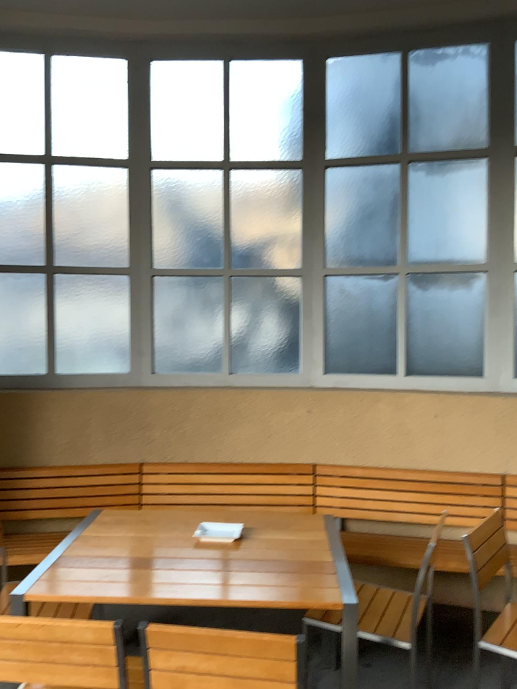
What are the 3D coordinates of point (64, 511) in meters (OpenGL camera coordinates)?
(-1.16, -1.05, -3.47)

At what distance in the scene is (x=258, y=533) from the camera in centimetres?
257

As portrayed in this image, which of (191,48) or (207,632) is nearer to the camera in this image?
(207,632)

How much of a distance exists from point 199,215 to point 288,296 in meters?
0.79

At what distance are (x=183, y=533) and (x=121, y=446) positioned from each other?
3.88 ft

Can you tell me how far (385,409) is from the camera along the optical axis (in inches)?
141

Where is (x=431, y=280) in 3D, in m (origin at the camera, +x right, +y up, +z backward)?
(1.10, 0.36, -3.64)

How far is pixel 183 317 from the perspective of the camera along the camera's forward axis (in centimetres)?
380

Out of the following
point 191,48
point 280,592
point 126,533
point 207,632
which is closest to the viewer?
point 207,632

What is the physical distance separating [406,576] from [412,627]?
104 cm

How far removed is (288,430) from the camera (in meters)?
3.62

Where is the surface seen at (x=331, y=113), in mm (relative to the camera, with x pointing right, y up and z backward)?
(480, 1458, -3750)

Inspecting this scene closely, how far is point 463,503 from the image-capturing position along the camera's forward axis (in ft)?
11.0

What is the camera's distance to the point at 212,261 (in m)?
3.79

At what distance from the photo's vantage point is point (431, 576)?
3.41 m

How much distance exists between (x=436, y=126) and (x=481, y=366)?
1.51m

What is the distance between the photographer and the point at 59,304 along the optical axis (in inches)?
147

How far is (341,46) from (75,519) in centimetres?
337

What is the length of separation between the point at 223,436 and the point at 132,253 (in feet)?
4.34

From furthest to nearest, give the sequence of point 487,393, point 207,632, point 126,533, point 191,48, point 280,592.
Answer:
1. point 191,48
2. point 487,393
3. point 126,533
4. point 280,592
5. point 207,632

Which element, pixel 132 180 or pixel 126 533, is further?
pixel 132 180

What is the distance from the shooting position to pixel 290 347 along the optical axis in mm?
3797

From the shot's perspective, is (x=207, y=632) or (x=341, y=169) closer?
(x=207, y=632)
